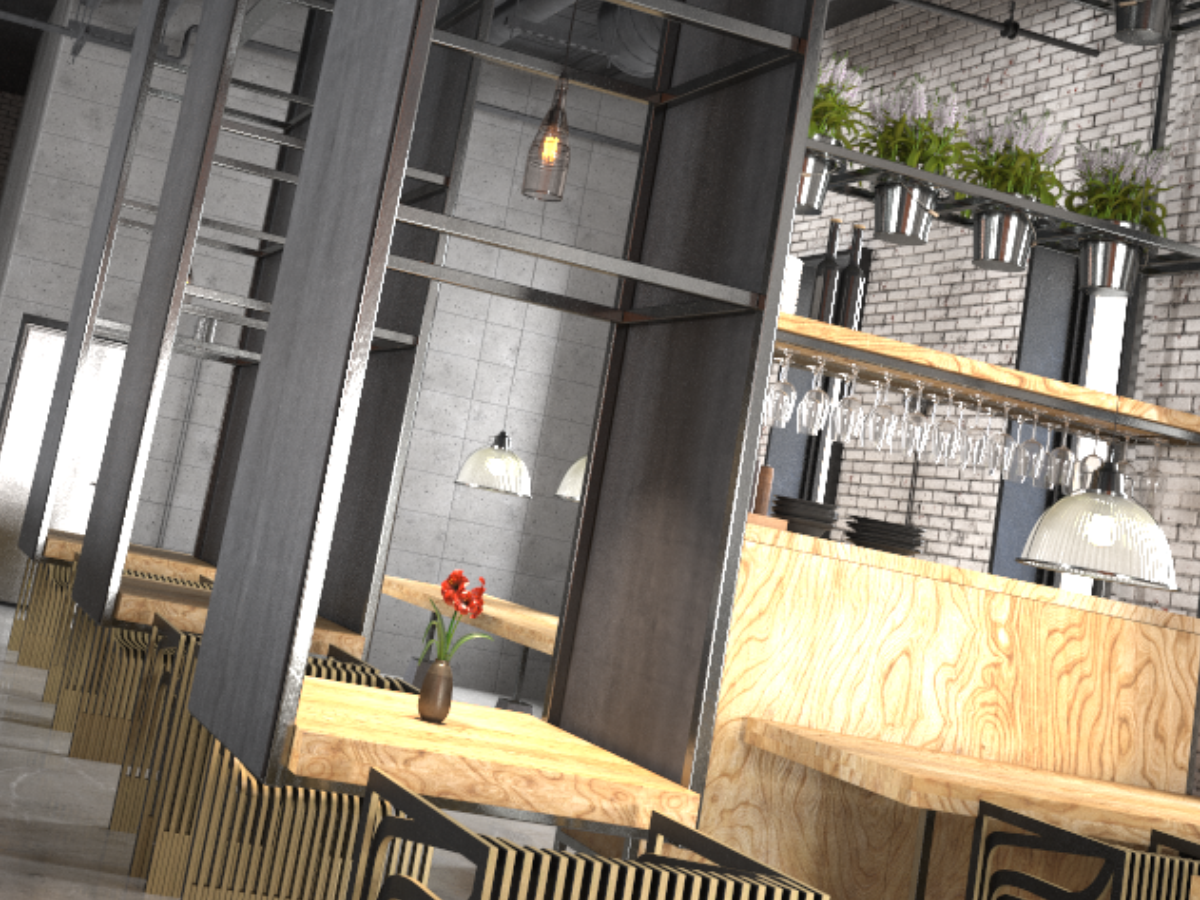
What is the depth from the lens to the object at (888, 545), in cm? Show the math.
Edges: (845, 540), (923, 543)
Physical span across the line of sight ≈ 30.4 cm
Span in pixels = √((923 − 845)² + (543 − 540)²) = 78 px
Focal length ≈ 1690 px
Depth = focal length × physical span / span in pixels = 1690 × 30.4 / 78 = 658.7 cm
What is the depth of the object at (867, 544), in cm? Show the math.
Edges: (848, 544), (922, 548)
Physical span across the line of sight ≈ 29.0 cm
Span in pixels = √((922 − 848)² + (548 − 544)²) = 74 px
Depth = focal length × physical span / span in pixels = 1690 × 29.0 / 74 = 662.3 cm
